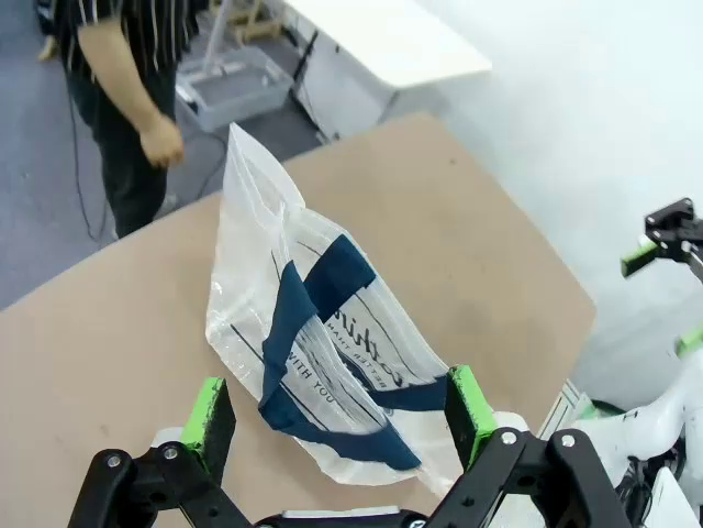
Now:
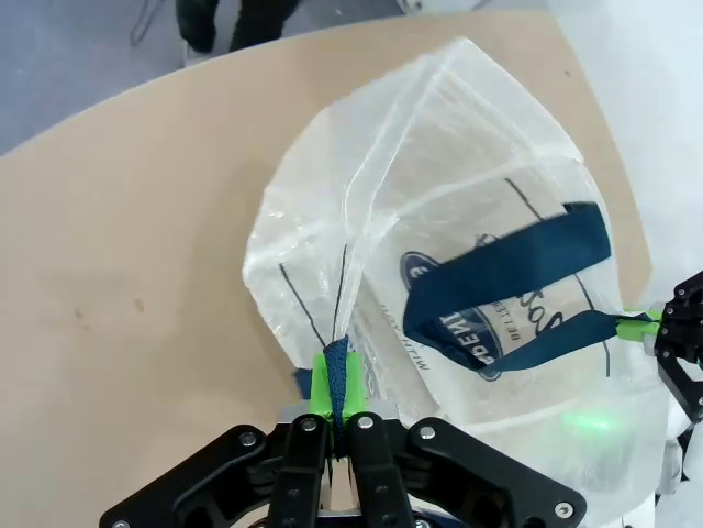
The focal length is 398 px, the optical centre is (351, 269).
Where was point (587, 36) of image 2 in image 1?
[490, 113]
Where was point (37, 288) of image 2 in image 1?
[26, 421]
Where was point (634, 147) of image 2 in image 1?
[562, 200]
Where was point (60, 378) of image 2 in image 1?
[51, 491]
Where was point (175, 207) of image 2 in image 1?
[122, 352]
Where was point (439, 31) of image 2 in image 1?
[322, 162]
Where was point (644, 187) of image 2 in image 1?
[582, 233]
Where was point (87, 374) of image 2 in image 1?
[71, 486]
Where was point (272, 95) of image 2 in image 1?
[185, 252]
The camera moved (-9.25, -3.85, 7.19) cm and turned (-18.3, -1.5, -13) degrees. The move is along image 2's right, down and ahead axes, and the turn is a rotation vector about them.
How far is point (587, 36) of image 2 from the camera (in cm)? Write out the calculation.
In image 1: (490, 113)
Lens distortion: too large to triangulate
Estimated depth: about 100.3 cm
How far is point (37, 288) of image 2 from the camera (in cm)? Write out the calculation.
In image 1: (26, 421)
Lens distortion: too large to triangulate
Estimated depth: about 27.2 cm
